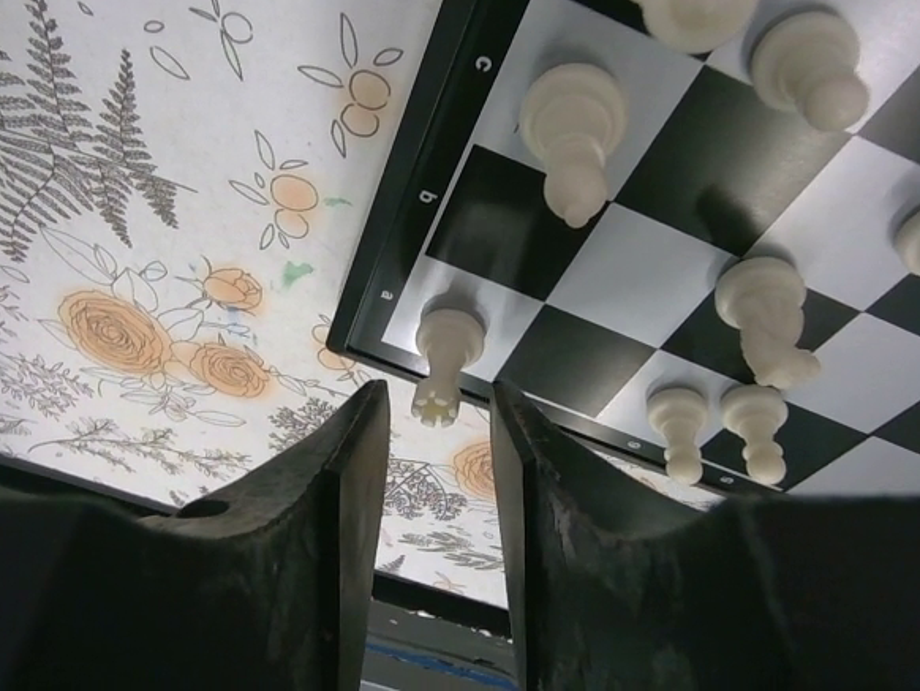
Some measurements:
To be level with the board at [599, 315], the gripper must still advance 0.016 m.
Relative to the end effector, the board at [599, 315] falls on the right.
